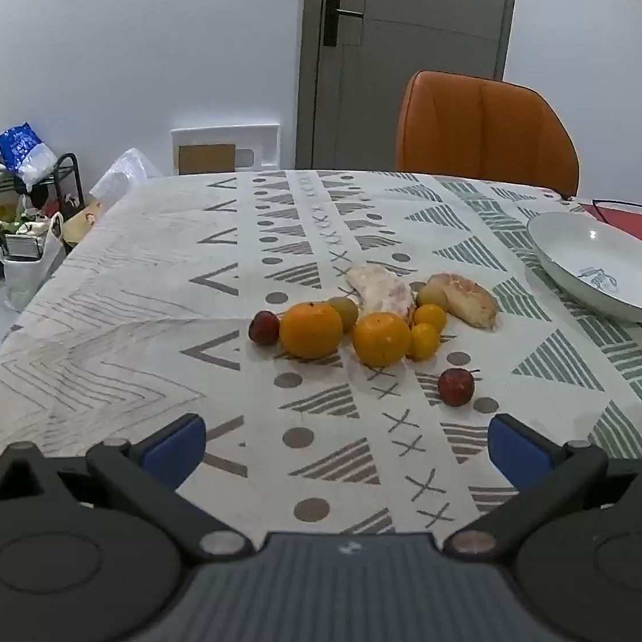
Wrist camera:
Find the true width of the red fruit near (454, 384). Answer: About 24 mm
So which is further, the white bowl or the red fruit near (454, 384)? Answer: The white bowl
